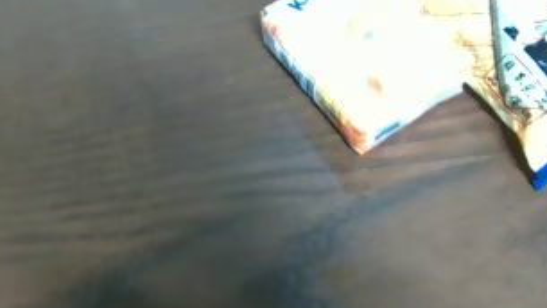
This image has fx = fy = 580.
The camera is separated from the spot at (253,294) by 22.8cm.
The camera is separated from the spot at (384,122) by 24.1cm.
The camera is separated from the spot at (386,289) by 23.0cm.
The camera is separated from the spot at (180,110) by 26.6cm.
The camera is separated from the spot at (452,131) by 26.1cm.
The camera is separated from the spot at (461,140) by 25.9cm.
